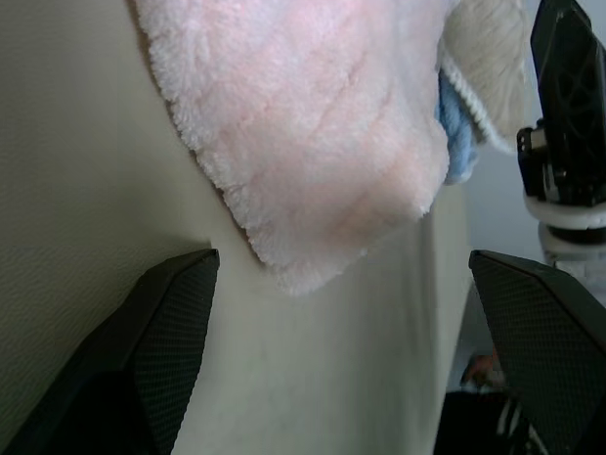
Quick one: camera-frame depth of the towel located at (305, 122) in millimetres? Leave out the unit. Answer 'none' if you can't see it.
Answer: 91
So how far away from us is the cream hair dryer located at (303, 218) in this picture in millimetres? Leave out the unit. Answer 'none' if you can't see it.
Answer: none
